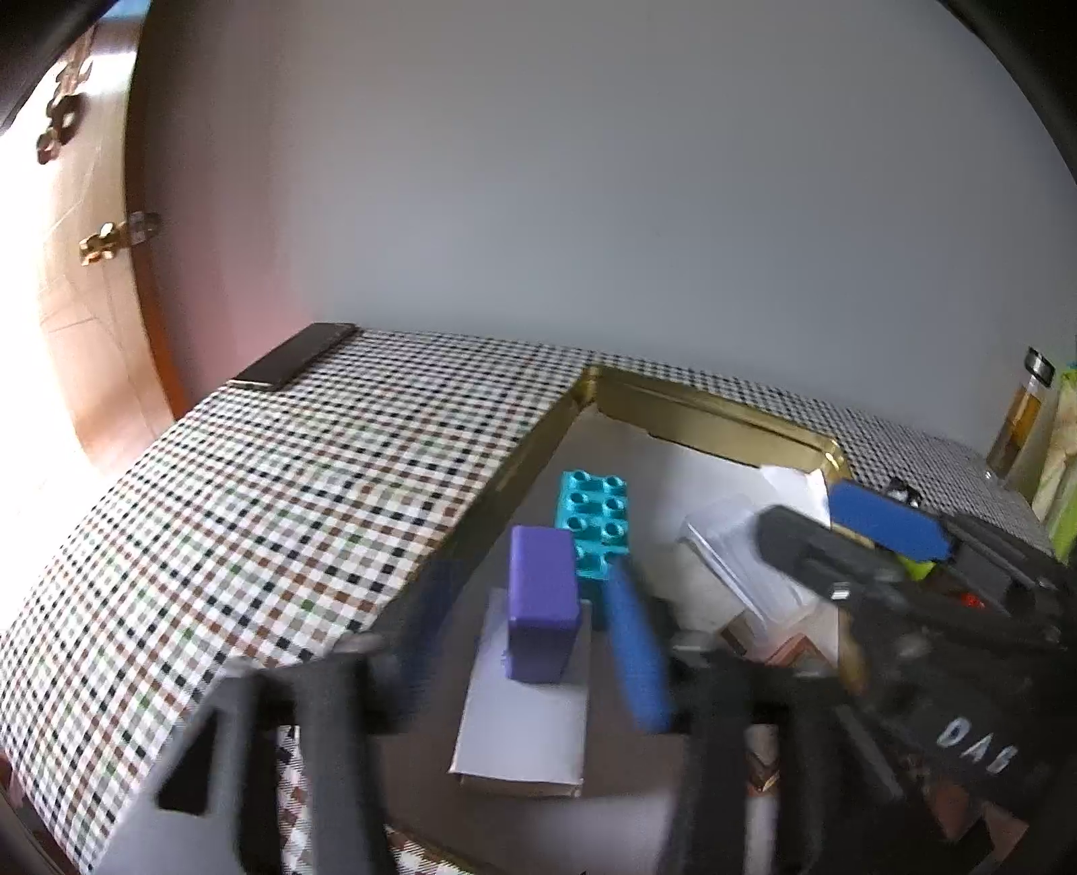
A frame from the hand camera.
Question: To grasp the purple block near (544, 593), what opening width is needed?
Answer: 1.8 centimetres or so.

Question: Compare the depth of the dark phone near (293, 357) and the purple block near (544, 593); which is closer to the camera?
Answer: the purple block

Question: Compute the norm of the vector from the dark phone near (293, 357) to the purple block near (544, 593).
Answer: Roughly 37.2 centimetres.

